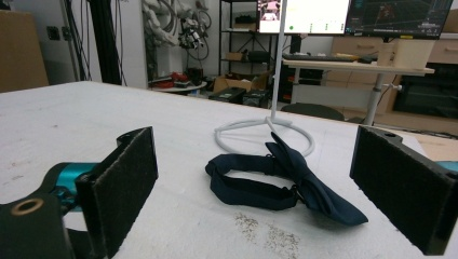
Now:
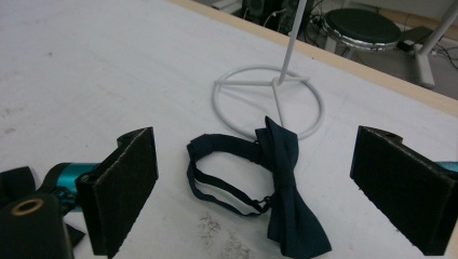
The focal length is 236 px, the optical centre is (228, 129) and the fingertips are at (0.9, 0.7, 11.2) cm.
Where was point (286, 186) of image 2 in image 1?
[308, 174]
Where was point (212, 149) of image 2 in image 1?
[230, 165]
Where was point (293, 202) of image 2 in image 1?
[319, 183]
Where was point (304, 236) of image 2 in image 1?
[340, 211]
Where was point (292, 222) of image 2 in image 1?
[327, 197]
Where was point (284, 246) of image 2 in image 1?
[328, 211]
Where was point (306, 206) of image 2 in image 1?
[330, 189]
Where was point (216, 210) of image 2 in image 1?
[248, 210]
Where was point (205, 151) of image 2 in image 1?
[225, 167]
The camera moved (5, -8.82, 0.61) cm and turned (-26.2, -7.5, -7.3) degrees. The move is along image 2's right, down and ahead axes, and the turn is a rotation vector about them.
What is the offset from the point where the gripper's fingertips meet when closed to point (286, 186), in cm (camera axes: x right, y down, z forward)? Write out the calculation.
Same point in image 1: (308, 174)
Lens distortion: small
With the camera's turn undone = (308, 174) rotated by (26.2, 7.5, 7.3) degrees = (346, 76)
Shift in y = 76 - 186 = -110 px
Pixels from centre = 76 - 129 = -53 px
Depth = (focal length · move down - pixels from centre · move ahead) / shift = (236 · (-8.82) - (-53) · 0.61) / (-110) = (-2081.52 - (-32.33)) / (-110) = -2049.19 / (-110) = 18.6 cm
Right of the camera = (x - centre x) · depth / focal length = (286 - 228) · 18.6 / 236 = 4.6 cm
Down from the camera = (y - centre y) · depth / focal length = (186 - 129) · 18.6 / 236 = 4.5 cm
Offset = (right, down, depth) - fingertips = (4.6, 4.5, 18.6) - (0.9, 0.7, 11.2) = (3.7, 3.8, 7.4) cm
If I closed now, would that point be between the fingertips? no
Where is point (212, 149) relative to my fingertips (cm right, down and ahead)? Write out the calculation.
Same point in image 1: (230, 165)
Lens distortion: small
With the camera's turn undone = (230, 165) rotated by (26.2, 7.5, 7.3) degrees = (265, 56)
Shift in y = 56 - 149 = -93 px
Pixels from centre = 56 - 129 = -73 px
Depth = (focal length · move down - pixels from centre · move ahead) / shift = (236 · (-8.82) - (-73) · 0.61) / (-93) = (-2081.52 - (-44.53)) / (-93) = -2036.99 / (-93) = 21.9 cm
Right of the camera = (x - centre x) · depth / focal length = (212 - 228) · 21.9 / 236 = -1.5 cm
Down from the camera = (y - centre y) · depth / focal length = (149 - 129) · 21.9 / 236 = 1.9 cm
Offset = (right, down, depth) - fingertips = (-1.5, 1.9, 21.9) - (0.9, 0.7, 11.2) = (-2.4, 1.2, 10.7) cm
If I closed now, would that point be between the fingertips? no
